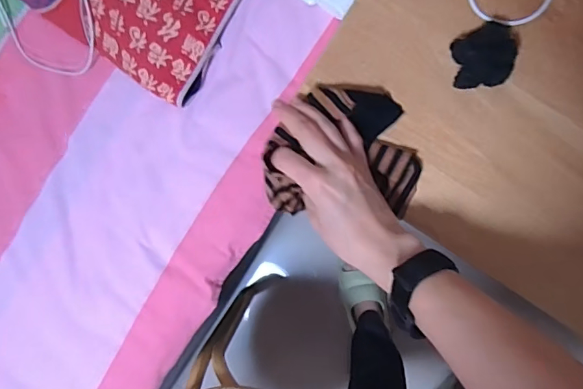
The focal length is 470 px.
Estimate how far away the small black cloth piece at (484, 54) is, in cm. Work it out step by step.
Edge pixels: (449, 50), (518, 50)
True size ~ 6.1 cm
Size in pixels = 518 - 449 = 69 px
Distance from the camera = focal length * true size / size in pixels = 470 * 6.1 / 69 = 41.6 cm
